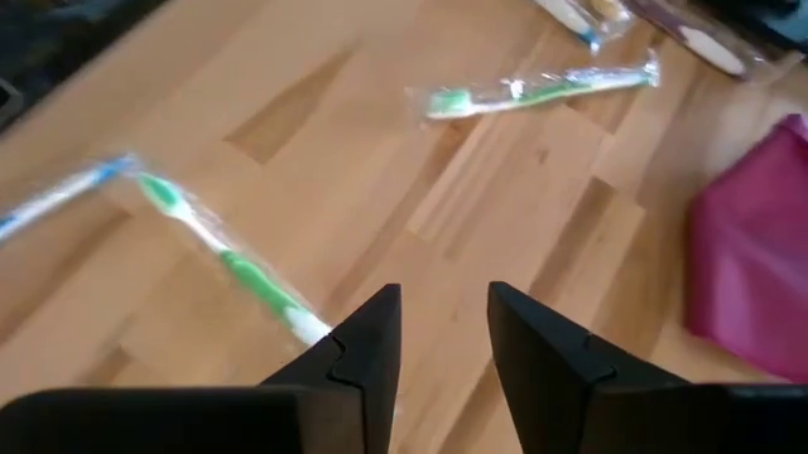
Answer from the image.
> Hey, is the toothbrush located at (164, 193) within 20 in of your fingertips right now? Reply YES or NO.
YES
